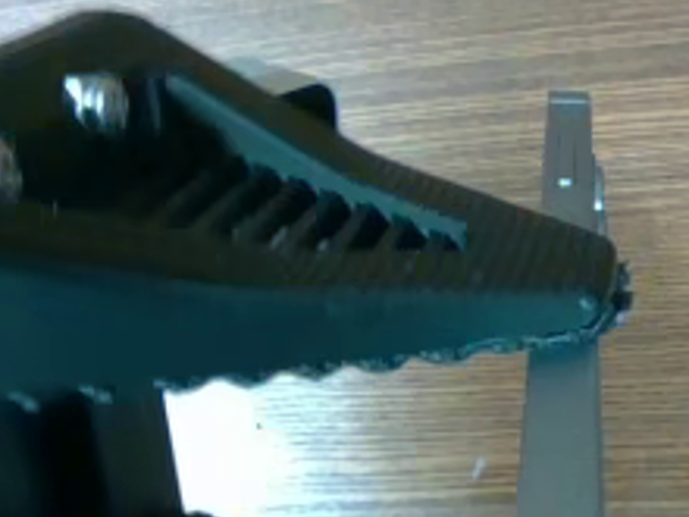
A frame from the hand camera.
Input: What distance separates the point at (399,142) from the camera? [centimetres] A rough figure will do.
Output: 41
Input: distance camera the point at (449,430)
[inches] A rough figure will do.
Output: 15
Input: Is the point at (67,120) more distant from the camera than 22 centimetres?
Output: no
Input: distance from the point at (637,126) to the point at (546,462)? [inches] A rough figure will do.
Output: 12
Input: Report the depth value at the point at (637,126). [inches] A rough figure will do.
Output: 15
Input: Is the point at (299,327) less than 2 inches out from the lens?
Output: no
